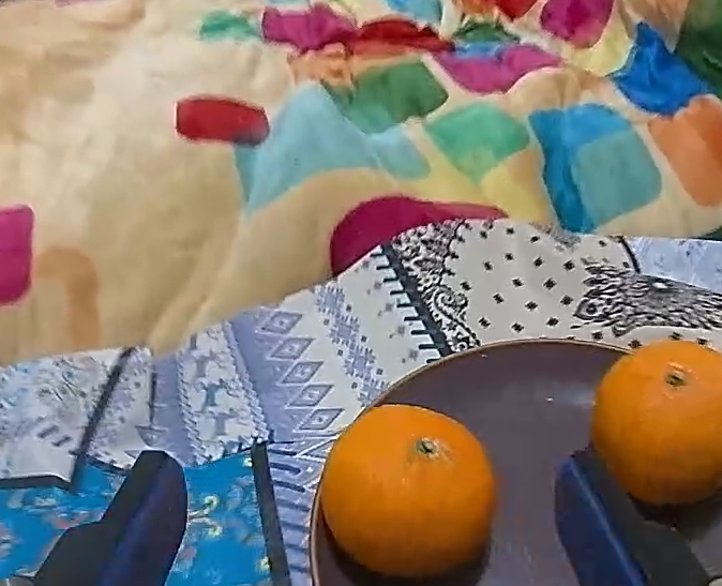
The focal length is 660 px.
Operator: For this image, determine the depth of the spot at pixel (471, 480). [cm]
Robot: around 21.6 cm
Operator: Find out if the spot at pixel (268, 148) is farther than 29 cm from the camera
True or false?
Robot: true
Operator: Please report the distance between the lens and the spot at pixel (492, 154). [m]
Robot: around 0.524 m
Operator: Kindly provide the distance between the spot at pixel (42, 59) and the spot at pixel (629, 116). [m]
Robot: around 0.601 m
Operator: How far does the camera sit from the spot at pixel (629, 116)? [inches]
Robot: around 22.7 in
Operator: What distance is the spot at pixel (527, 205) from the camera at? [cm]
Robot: around 49.4 cm
